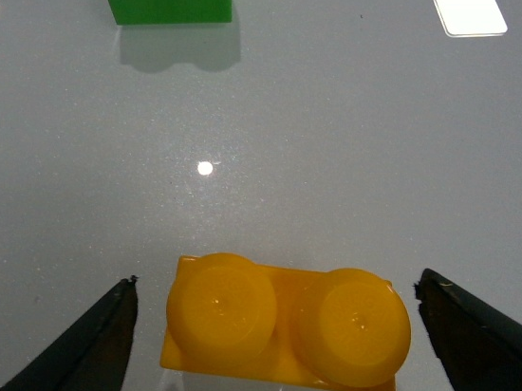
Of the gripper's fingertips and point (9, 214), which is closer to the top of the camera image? point (9, 214)
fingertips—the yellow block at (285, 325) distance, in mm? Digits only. 14
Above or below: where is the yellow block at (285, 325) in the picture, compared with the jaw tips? below
